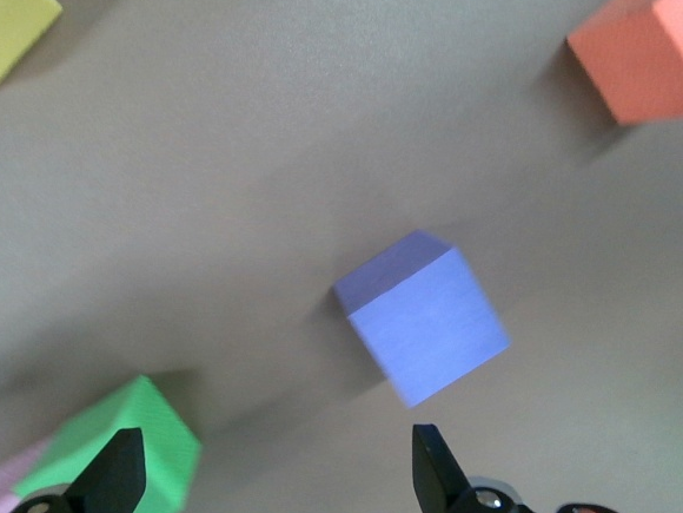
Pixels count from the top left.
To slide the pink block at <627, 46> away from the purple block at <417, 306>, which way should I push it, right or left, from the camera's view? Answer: right
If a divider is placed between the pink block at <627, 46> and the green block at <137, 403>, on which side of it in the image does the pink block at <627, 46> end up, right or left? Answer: right
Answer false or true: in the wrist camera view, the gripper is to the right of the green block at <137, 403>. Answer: true
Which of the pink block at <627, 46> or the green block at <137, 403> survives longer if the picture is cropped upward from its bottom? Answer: the pink block
